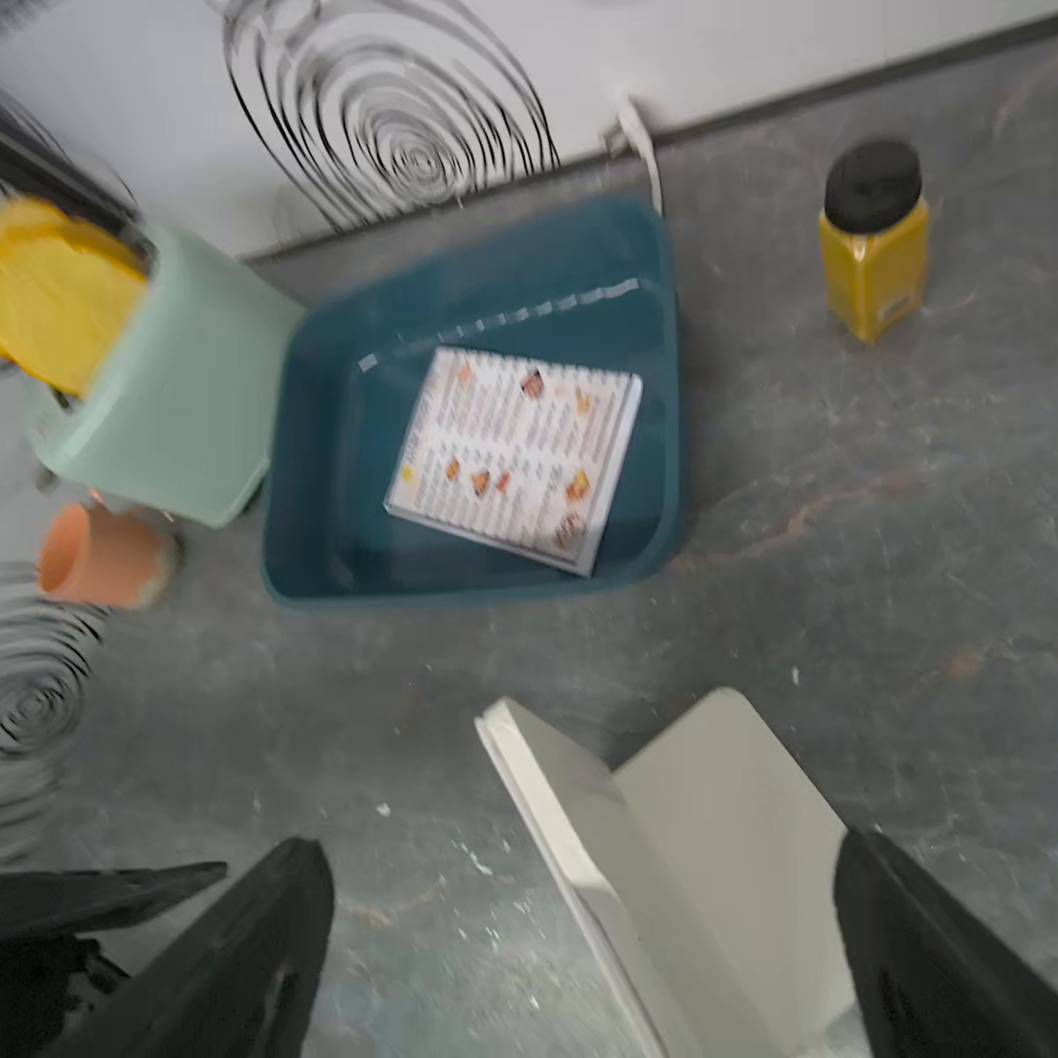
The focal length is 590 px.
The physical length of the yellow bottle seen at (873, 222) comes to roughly ten centimetres.
